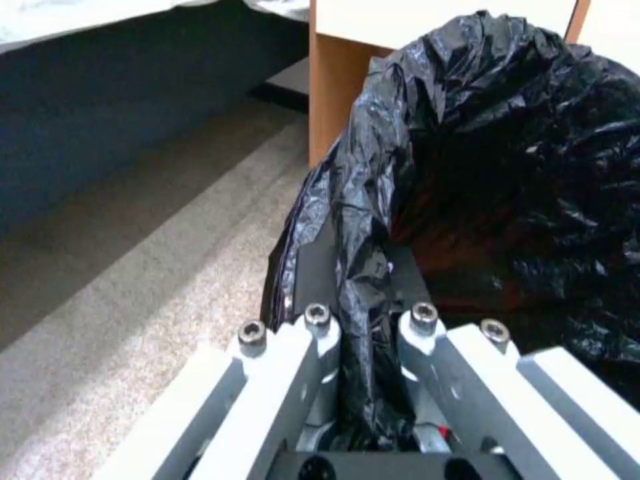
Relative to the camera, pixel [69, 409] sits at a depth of 44 cm.
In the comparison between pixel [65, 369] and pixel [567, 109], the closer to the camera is pixel [567, 109].
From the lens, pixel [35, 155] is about 36 cm away.
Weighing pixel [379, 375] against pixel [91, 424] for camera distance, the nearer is pixel [379, 375].
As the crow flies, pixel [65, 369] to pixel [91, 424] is 10 cm.
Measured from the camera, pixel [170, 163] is 85 cm away.
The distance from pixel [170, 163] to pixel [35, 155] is 50 cm.
